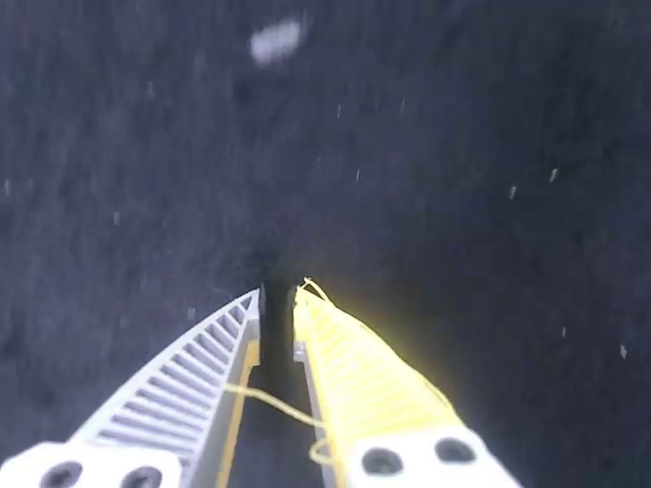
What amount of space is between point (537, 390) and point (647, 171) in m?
0.069

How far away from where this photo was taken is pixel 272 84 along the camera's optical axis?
123mm

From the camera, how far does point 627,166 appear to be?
12.9cm

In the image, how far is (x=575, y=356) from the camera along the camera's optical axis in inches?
5.21

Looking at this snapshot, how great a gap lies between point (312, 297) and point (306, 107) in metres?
0.051

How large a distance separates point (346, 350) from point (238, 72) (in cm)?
7.6

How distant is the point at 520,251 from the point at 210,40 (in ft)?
0.334

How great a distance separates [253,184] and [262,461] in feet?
0.258

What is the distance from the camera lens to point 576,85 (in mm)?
127

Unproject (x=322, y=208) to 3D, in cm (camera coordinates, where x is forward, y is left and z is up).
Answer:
(12.7, -0.3, 0.8)

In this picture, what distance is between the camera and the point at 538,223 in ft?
0.425

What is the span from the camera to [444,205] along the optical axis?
5.04 inches

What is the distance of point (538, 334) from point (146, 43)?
0.133m

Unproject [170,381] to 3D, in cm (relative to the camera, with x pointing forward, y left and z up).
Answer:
(9.2, 2.8, -2.8)

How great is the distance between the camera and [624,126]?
12.9 centimetres

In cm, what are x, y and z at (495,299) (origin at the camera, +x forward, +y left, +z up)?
(13.1, -5.2, -1.7)

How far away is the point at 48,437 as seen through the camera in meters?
0.128

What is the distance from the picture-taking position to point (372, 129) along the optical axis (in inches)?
4.94
